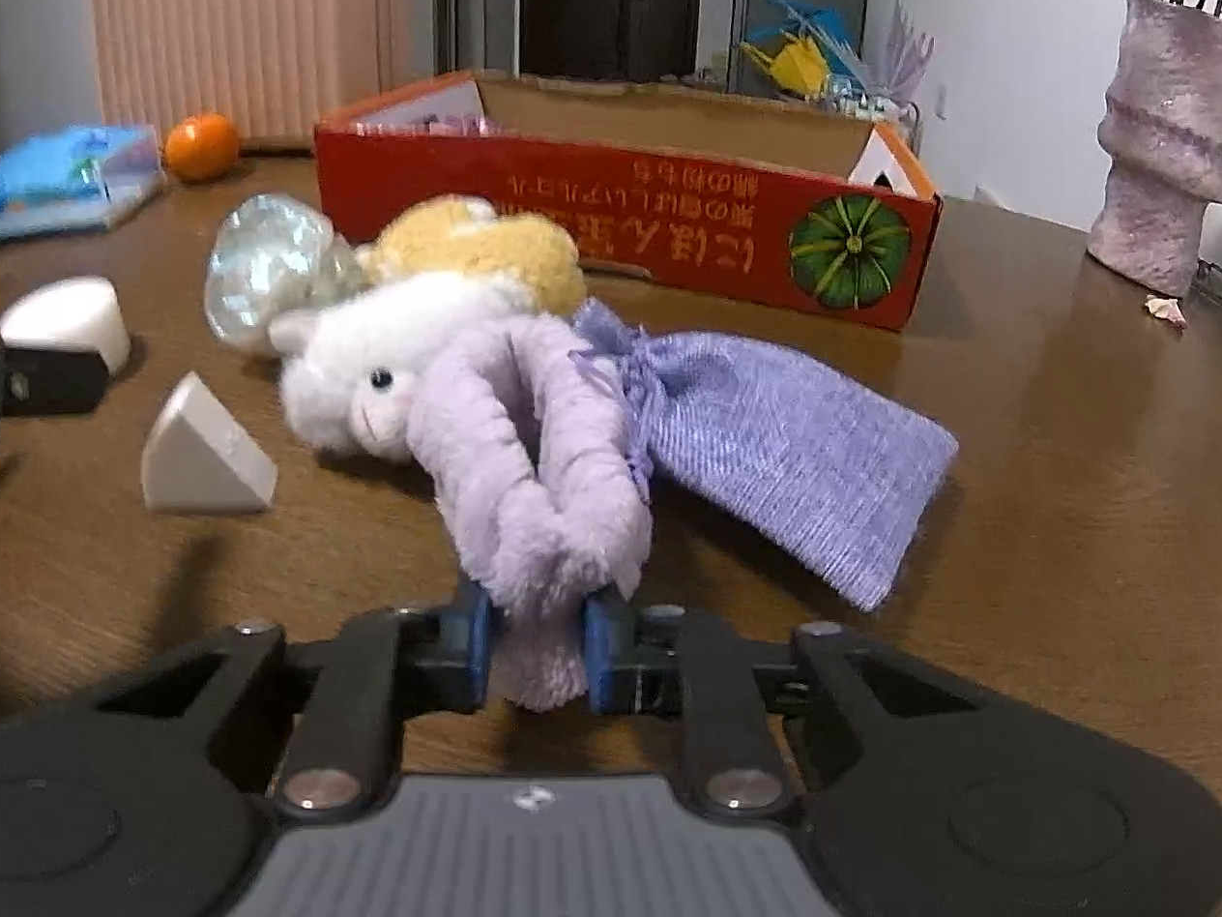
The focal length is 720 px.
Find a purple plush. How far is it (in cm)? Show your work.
Position in the image: (559, 488)
Edge pixels: (453, 538), (632, 475)
Size in the image = √((632 - 453)² + (538 - 475)²) = 190 px
Physical size ≈ 3.6 cm
Distance from the camera = focal length · physical size / size in the image = 720 · 3.6 / 190 = 13.6 cm
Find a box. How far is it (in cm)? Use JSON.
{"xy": [757, 200], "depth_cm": 31.5}
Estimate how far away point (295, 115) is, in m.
0.562
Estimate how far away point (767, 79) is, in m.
2.610
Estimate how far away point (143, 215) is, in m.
0.473
